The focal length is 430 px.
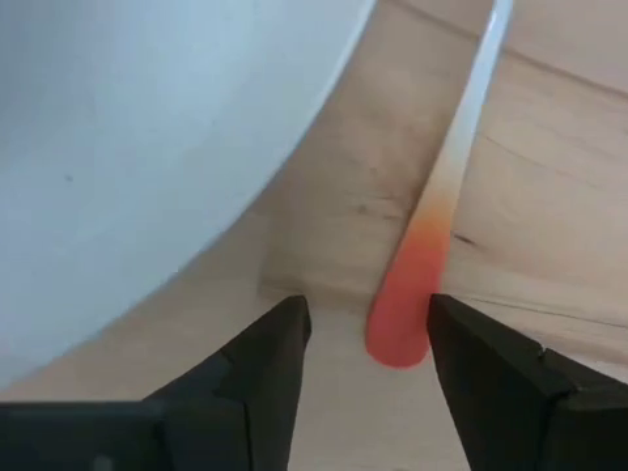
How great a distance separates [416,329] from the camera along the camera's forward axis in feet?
0.373

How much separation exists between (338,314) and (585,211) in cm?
7.3

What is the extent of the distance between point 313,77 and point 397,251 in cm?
4.8

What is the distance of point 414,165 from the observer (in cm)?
10.8

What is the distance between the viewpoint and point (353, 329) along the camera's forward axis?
0.113 meters

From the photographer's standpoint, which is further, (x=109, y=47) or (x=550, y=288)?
(x=550, y=288)

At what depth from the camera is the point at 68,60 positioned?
0.312ft

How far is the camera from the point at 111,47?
95 mm

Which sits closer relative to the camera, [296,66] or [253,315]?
[296,66]

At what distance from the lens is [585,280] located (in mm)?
116

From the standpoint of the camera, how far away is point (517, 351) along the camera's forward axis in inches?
2.82

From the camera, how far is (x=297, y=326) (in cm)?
9.1

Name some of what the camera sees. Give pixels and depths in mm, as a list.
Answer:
- plate [104,157]: 96 mm
- white-shafted utensil [469,105]: 107 mm

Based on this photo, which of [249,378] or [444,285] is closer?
[249,378]

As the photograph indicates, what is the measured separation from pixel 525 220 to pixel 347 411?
0.071m

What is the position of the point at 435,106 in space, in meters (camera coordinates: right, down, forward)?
(0.031, -0.032, 0.107)

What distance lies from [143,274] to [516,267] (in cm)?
9.5

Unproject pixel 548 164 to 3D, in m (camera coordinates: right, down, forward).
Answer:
(0.062, -0.019, 0.111)
